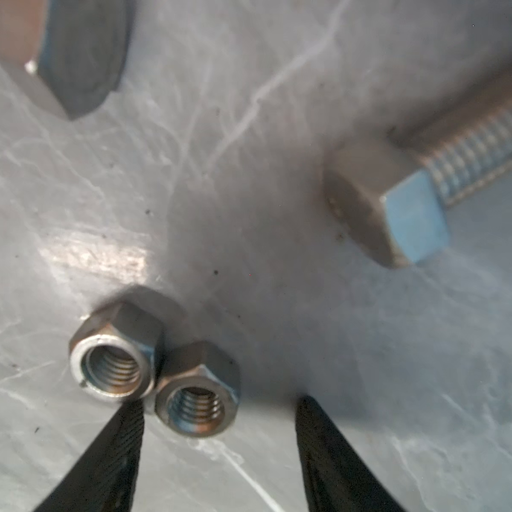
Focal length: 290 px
Which way is the silver nut at (x=199, y=382) from the fingertips, left or right, and how far? (in inches)
Answer: left 0.2 in
From the camera's perspective on the wrist, up or down to point at the silver nut at (x=199, y=382)?
Answer: up
